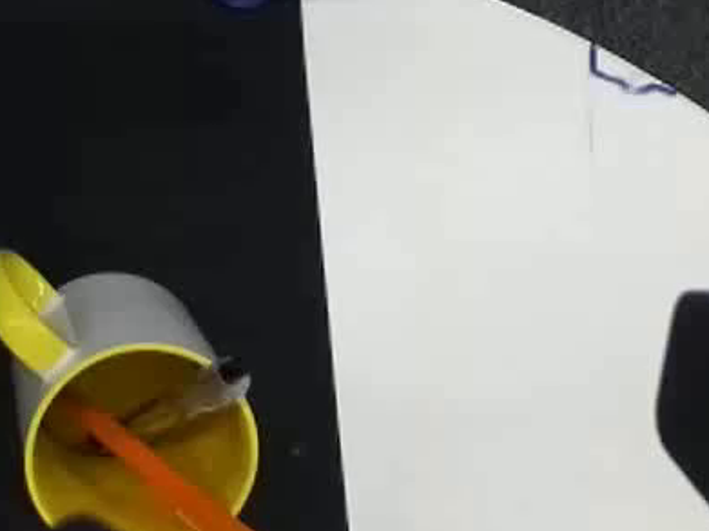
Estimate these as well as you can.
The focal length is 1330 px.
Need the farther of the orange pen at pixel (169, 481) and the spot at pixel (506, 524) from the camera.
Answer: spot at pixel (506, 524)
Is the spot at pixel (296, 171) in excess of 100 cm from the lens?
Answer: no
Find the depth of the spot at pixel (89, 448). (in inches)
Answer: 19.0
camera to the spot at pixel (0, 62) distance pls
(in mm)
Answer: 485
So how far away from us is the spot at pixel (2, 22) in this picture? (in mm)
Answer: 482
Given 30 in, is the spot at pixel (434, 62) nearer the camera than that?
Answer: yes
